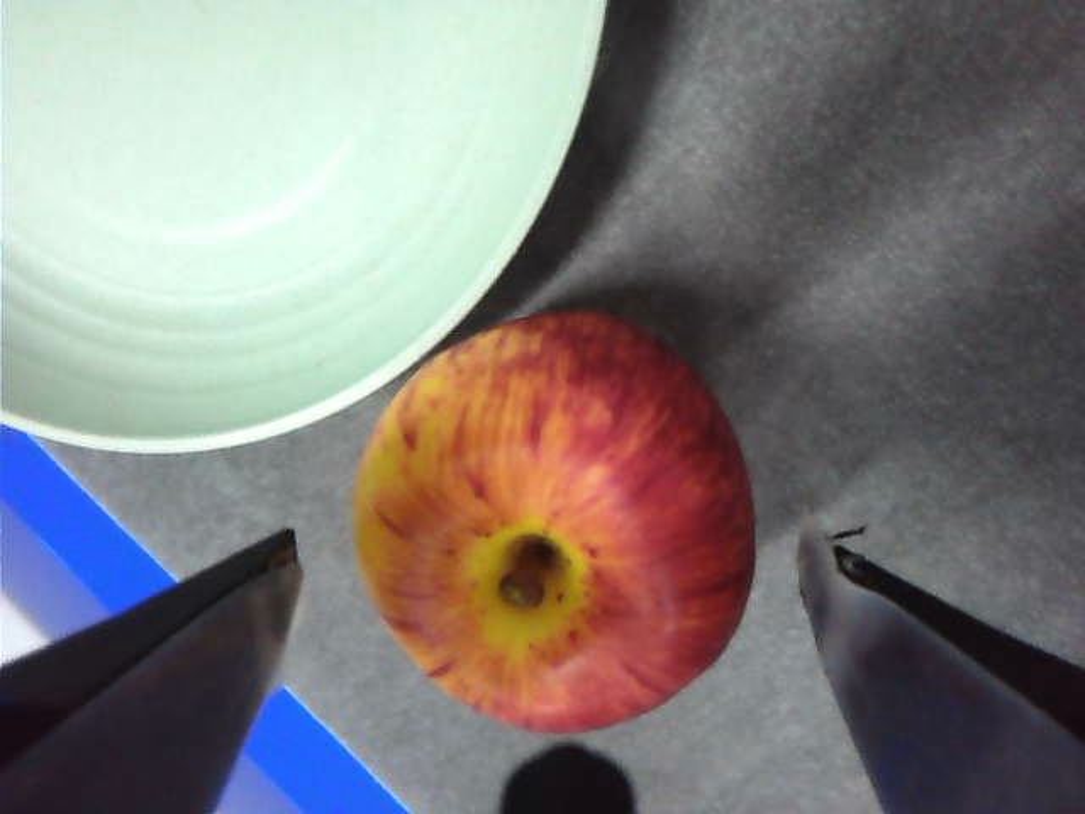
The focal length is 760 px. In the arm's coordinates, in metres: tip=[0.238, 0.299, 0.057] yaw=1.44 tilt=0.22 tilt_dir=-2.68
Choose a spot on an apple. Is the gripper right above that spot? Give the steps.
Apple: at (555, 516)
Spot straight below the gripper: (555, 552)
Gap right in the image ≈ 0.001 m
Gap up in the image ≈ 0.012 m
Image right, in the arm's axes = (cos(yaw), sin(yaw)) = (cos(1.44), sin(1.44)) = (0.130, 0.991)
Image up, in the arm's axes = (-sin(yaw), cos(yaw)) = (-0.991, 0.130)
Move = gap right × image right + gap up × image up = 0.001 × (0.130, 0.991) + 0.012 × (-0.991, 0.130) = (-0.012, 0.003) m
Goal = tip + move = (0.238, 0.299) + (-0.012, 0.003) = (0.226, 0.302) m
Length of the move = √((-0.012)² + 0.003²) = 0.012 m
Lined up (within 0.02 m)? 0.012 < 0.02, so yes
